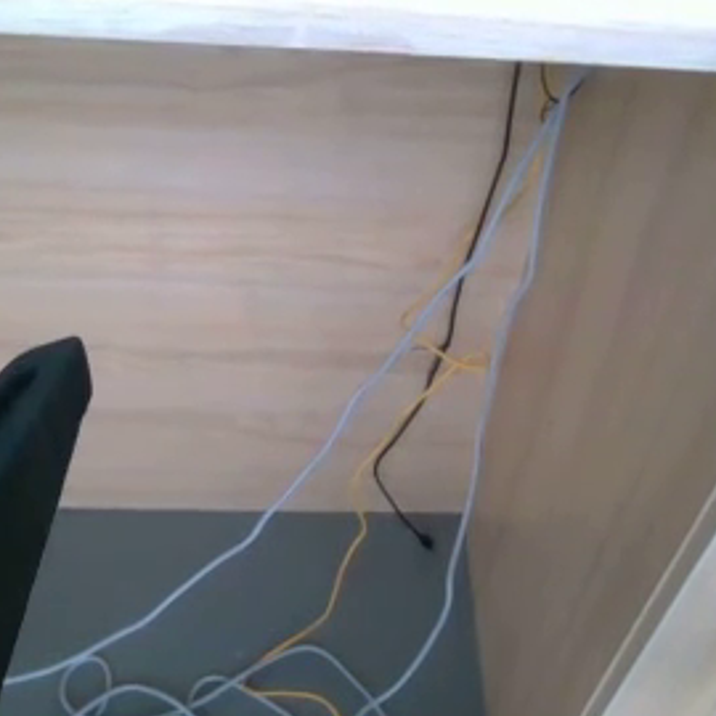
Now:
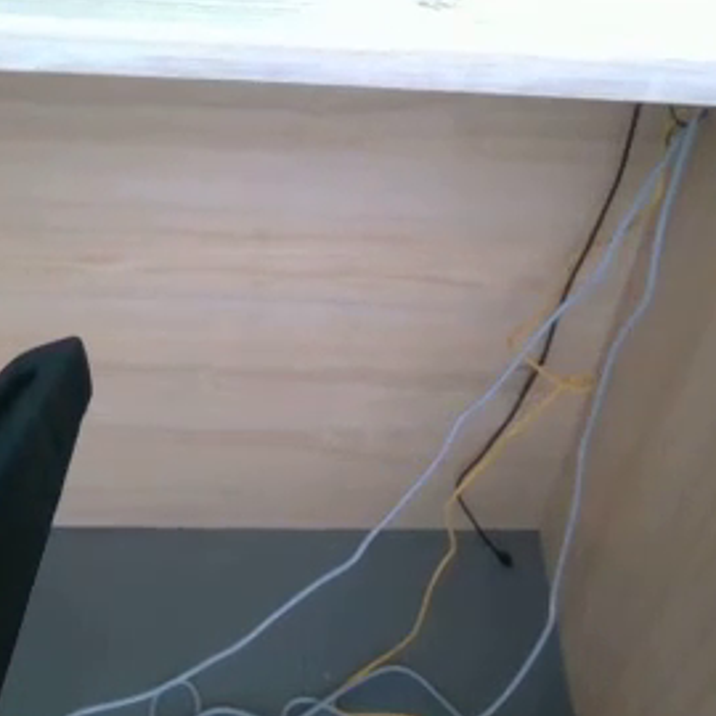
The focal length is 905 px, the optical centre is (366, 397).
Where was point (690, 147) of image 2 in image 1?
[562, 122]
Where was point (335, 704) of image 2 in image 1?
[244, 682]
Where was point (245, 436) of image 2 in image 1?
[160, 415]
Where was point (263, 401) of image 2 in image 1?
[175, 381]
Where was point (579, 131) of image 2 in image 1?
[463, 107]
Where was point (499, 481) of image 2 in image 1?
[417, 464]
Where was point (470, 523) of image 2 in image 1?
[389, 506]
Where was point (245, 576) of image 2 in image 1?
[165, 556]
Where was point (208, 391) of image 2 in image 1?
[119, 369]
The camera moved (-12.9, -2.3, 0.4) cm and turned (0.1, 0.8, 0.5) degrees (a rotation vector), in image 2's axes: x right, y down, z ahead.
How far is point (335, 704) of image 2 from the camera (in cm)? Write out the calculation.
In image 1: (244, 682)
Lens distortion: small
Without the rotation = (244, 682) rotated by (-0.1, -0.8, -0.5) degrees = (234, 685)
Parallax in x = 234 − 335 = -101 px
Pixels from centre = 234 − 366 = -132 px
Depth = (focal length × move right − pixels from centre × move ahead) ÷ parallax = (905 × (-12.9) − (-132) × 0.4) ÷ (-101) = (-11674.5 − (-52.8)) ÷ (-101) = -11621.7 ÷ (-101) = 115.1 cm
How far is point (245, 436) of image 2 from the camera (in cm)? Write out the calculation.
In image 1: (160, 415)
Lens distortion: small
Without the rotation = (160, 415) rotated by (-0.1, -0.8, -0.5) degrees = (147, 419)
Parallax in x = 147 − 245 = -98 px
Pixels from centre = 147 − 366 = -219 px
Depth = (focal length × move right − pixels from centre × move ahead) ÷ parallax = (905 × (-12.9) − (-219) × 0.4) ÷ (-98) = (-11674.5 − (-87.6)) ÷ (-98) = -11586.9 ÷ (-98) = 118.2 cm
